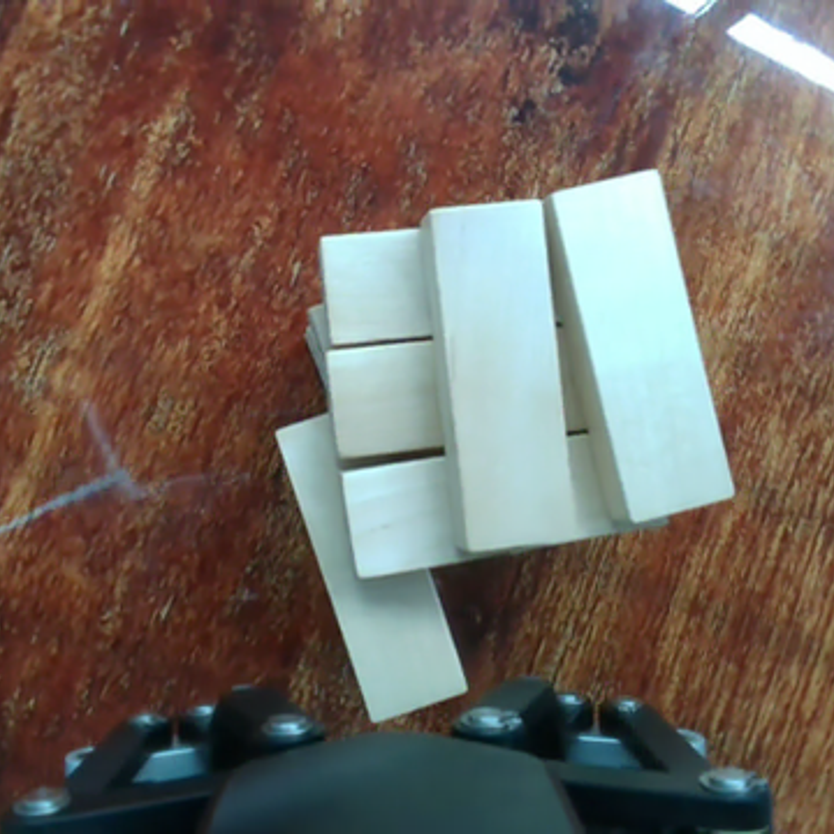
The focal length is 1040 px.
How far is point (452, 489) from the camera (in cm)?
23.6
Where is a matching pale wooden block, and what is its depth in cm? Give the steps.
Pixel: (638, 374)
Endpoints: (592, 183), (670, 512)
Size in pixels = √((670 − 592)² + (512 − 183)²) = 338 px
Real size ≈ 7.4 cm
Depth = focal length × real size ÷ size in pixels = 1040 × 7.4 ÷ 338 = 22.8 cm
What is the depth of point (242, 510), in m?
0.320
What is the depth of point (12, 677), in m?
0.310
